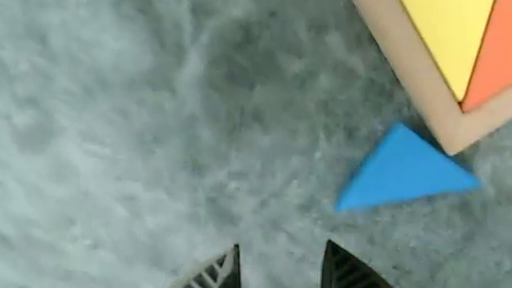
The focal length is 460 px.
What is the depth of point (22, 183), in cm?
16.4
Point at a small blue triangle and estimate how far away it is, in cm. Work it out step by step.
Location: (402, 171)
Endpoints: (394, 124), (408, 199)
Apparent size = √((408 - 394)² + (199 - 124)²) = 76 px
Physical size ≈ 2.4 cm
Distance = focal length × physical size / apparent size = 460 × 2.4 / 76 = 14.5 cm
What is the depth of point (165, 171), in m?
0.160
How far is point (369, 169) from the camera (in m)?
0.142
